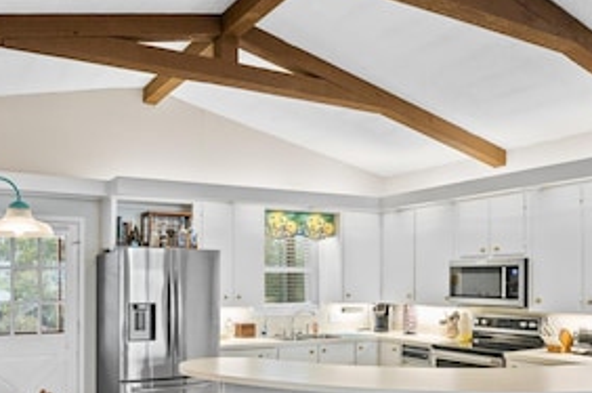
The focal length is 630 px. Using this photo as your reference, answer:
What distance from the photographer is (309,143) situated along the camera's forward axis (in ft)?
22.7

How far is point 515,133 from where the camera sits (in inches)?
232

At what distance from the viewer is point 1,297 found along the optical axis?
506 centimetres

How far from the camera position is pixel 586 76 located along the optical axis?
15.9 ft

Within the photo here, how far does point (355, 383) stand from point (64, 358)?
3.11 meters

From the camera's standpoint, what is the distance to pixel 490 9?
11.8ft

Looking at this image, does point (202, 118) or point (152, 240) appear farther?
point (202, 118)

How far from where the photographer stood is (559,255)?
5.38 meters

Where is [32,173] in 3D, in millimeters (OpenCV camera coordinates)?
(-2278, -198, 5276)

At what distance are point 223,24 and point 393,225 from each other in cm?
331

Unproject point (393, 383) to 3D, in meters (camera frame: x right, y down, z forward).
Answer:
(0.52, 1.01, 3.39)

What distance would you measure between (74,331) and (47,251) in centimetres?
76

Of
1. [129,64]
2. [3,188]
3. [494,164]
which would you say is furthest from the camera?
[494,164]

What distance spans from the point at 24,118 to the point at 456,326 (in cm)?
447

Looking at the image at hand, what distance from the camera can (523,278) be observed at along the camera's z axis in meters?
5.57

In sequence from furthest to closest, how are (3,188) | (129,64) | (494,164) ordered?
1. (494,164)
2. (3,188)
3. (129,64)

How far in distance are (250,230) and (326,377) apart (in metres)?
2.71

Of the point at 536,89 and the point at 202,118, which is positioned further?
the point at 202,118

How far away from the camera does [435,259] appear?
6.39 metres

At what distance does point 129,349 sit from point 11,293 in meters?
1.19

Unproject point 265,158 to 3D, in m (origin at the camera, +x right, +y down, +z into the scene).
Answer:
(-0.35, -0.36, 6.75)

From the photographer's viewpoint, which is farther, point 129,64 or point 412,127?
point 412,127

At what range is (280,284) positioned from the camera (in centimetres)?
633
